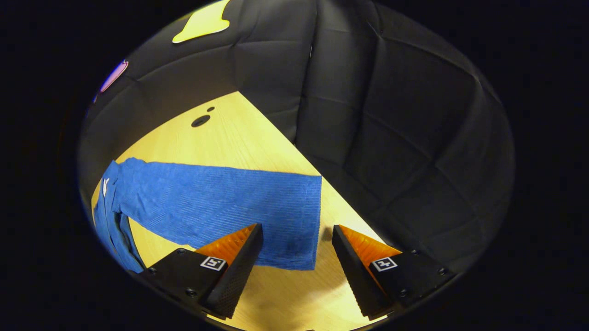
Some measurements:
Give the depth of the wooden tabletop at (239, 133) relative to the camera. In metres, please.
0.249m
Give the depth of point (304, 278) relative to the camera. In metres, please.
0.106m
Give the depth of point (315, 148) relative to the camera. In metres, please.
0.729m
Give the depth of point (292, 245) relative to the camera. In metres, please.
0.131m
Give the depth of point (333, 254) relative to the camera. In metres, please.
0.122m
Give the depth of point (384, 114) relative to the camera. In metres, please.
0.387m
